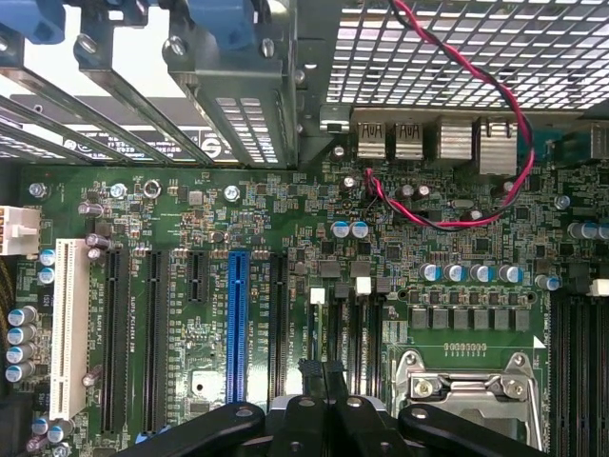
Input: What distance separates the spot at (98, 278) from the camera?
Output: 19.3 cm
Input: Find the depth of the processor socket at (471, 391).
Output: 18.7 cm
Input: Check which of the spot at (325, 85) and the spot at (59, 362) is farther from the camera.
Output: The spot at (59, 362)
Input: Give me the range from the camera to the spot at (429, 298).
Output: 19.4 cm
